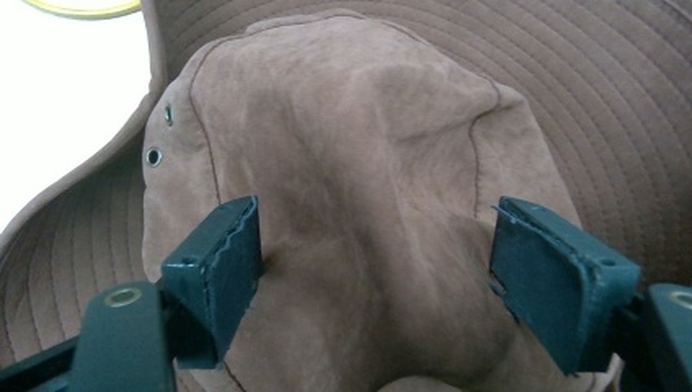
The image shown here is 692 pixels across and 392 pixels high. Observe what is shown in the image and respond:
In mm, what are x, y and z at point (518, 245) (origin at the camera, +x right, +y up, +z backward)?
(42, -12, -86)

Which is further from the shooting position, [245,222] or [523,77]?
[523,77]

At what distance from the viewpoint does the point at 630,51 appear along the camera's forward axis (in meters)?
0.211

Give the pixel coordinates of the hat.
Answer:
(343, 188)

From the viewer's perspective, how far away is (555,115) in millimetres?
210

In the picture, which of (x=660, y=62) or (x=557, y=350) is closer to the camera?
(x=557, y=350)

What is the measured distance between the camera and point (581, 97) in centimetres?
21.1

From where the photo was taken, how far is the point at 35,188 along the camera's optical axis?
20.8 cm

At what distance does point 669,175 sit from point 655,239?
38 millimetres

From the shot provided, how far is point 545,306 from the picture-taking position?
7.6cm

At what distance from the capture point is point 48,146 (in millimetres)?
212

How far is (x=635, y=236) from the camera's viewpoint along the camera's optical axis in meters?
0.201

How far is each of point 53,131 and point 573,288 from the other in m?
0.271

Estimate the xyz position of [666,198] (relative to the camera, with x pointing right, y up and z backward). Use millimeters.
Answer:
(184, -2, -202)

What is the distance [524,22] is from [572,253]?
20.0 cm

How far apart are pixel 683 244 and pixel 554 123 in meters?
0.097

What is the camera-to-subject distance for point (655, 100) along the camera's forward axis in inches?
8.19

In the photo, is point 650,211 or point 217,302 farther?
point 650,211
